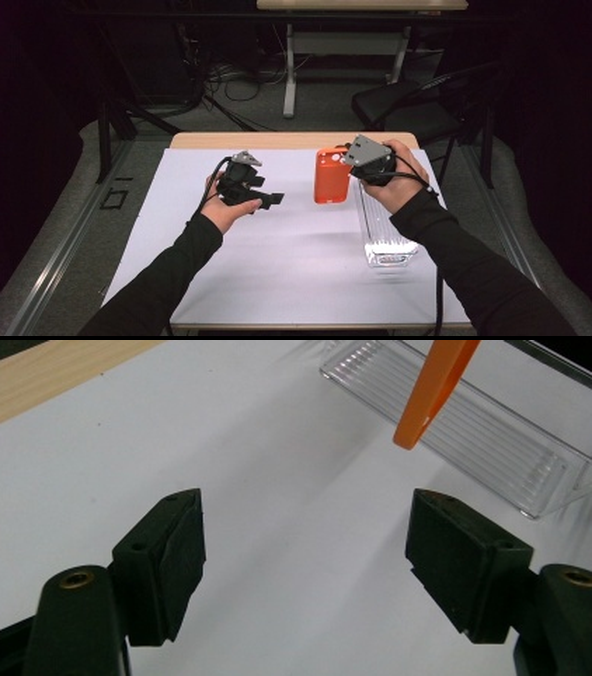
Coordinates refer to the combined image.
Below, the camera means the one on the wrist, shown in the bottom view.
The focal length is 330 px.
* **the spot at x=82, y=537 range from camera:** 229 mm
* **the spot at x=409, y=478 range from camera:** 297 mm
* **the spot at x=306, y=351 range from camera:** 355 mm
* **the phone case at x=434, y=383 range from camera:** 150 mm
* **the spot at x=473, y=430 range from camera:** 335 mm
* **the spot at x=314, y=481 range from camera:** 281 mm
